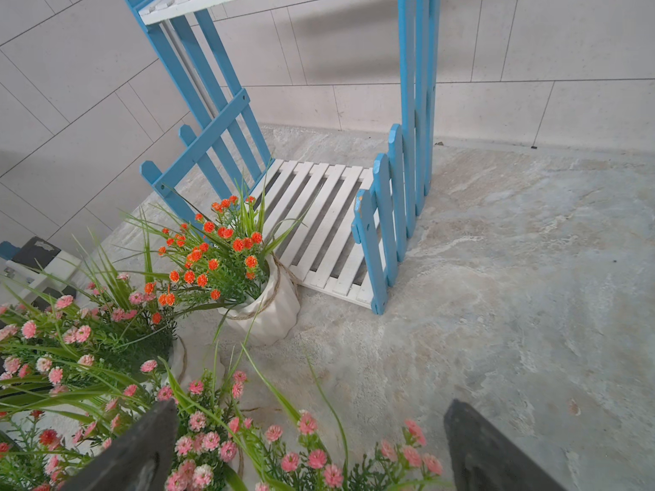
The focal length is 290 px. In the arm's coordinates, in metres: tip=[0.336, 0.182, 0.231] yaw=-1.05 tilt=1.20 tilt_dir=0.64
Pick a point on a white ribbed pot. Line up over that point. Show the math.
White ribbed pot: pixel (270, 313)
Spot straight below the gripper: (383, 478)
Gap right in the image ≈ -0.097 m
Gap up in the image ≈ 0.135 m
Image right, in the arm's axes = (cos(yaw), sin(yaw)) = (cos(-1.05), sin(-1.05)) = (0.498, -0.867)
Image up, in the arm's axes = (-sin(yaw), cos(yaw)) = (0.867, 0.498)
Move = gap right × image right + gap up × image up = -0.097 × (0.498, -0.867) + 0.135 × (0.867, 0.498) = (0.069, 0.151) m
Goal = tip + move = (0.336, 0.182) + (0.069, 0.151) = (0.405, 0.333) m
Length of the move = √(0.069² + 0.151²) = 0.166 m
Lined up to begin with (within 0.02 m)? 0.166 ≥ 0.02, so no
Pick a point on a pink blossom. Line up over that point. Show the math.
Pink blossom: pixel (318, 458)
Spot straight below the gripper: (383, 478)
Gap right in the image ≈ -0.018 m
Gap up in the image ≈ -0.003 m
Image right, in the arm's axes = (cos(yaw), sin(yaw)) = (cos(-1.05), sin(-1.05)) = (0.498, -0.867)
Image up, in the arm's axes = (-sin(yaw), cos(yaw)) = (0.867, 0.498)
Move = gap right × image right + gap up × image up = -0.018 × (0.498, -0.867) + (-0.003) × (0.867, 0.498) = (-0.012, 0.014) m
Goal = tip + move = (0.336, 0.182) + (-0.012, 0.014) = (0.324, 0.196) m
Length of the move = √((-0.012)² + 0.014²) = 0.018 m
Lined up to begin with (within 0.02 m)? 0.018 < 0.02, so yes
